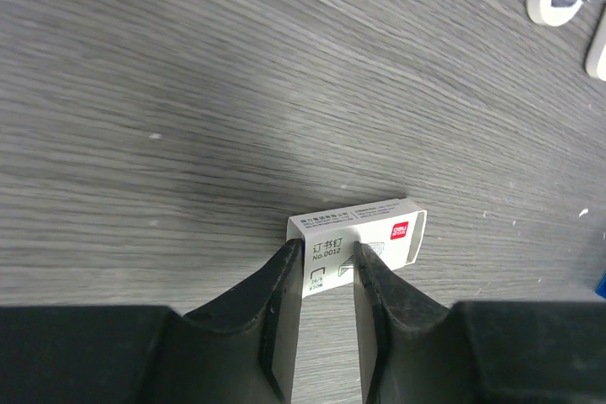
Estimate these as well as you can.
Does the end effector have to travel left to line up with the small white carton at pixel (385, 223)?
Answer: no
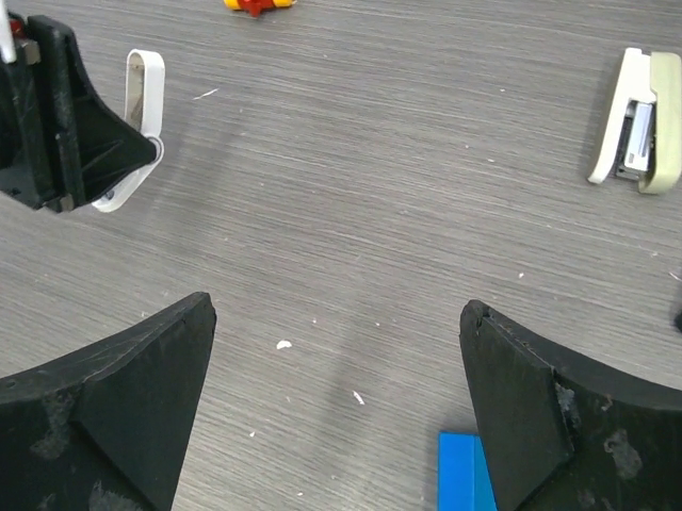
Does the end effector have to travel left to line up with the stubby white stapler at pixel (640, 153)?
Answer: no
